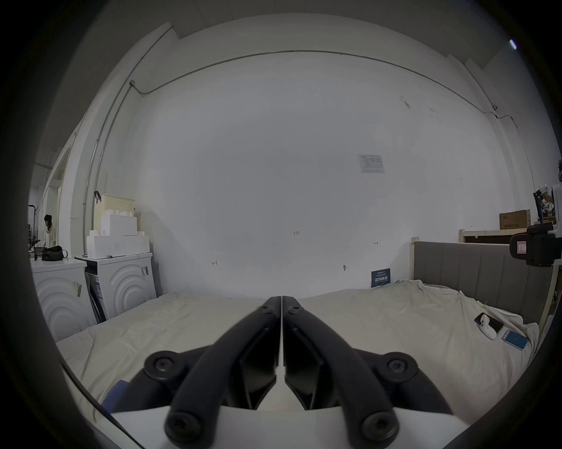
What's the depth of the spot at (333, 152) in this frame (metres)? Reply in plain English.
The spot at (333, 152) sits about 1.18 m away.
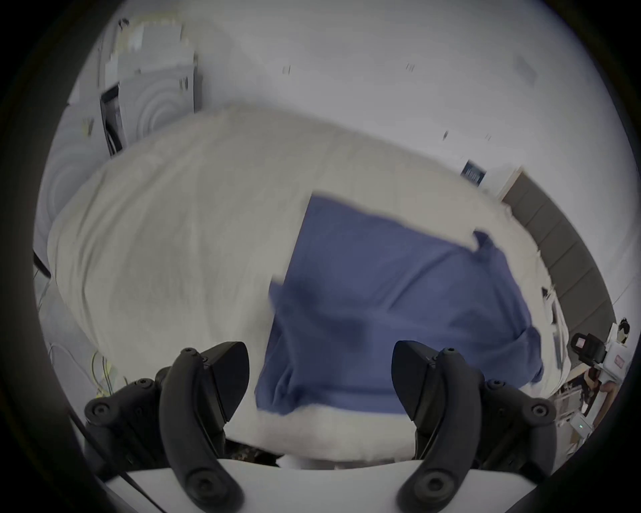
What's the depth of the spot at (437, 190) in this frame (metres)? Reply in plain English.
The spot at (437, 190) sits about 0.56 m away.
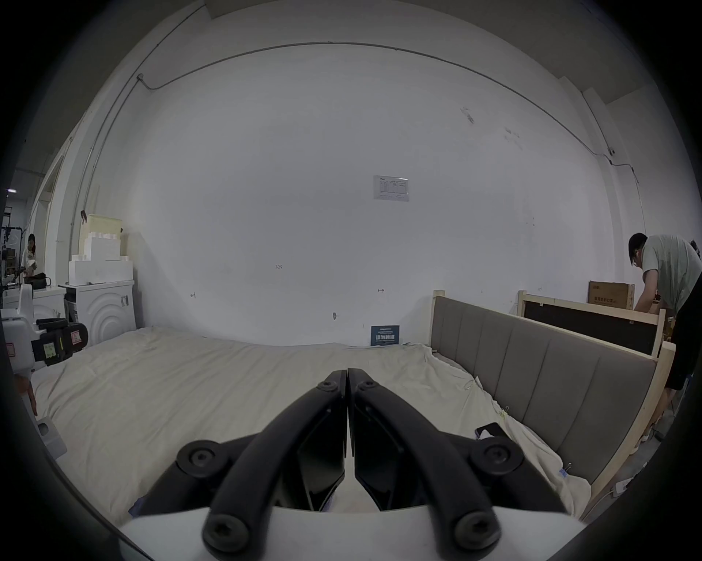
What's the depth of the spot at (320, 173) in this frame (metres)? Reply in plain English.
The spot at (320, 173) sits about 1.16 m away.
